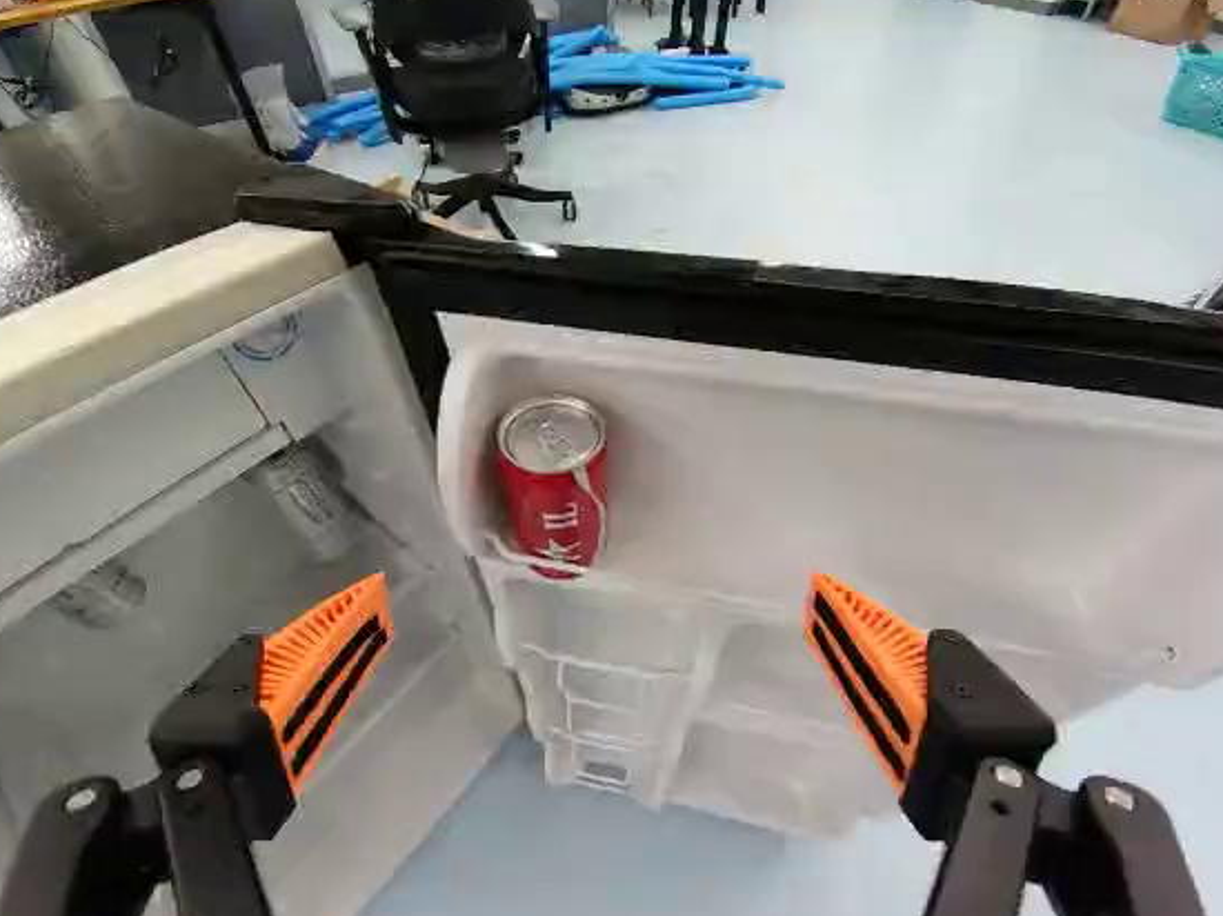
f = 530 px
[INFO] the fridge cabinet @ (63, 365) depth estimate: 19.9 cm
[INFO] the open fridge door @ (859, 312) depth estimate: 21.9 cm
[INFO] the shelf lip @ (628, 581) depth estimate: 31.0 cm
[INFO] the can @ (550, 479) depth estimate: 25.3 cm
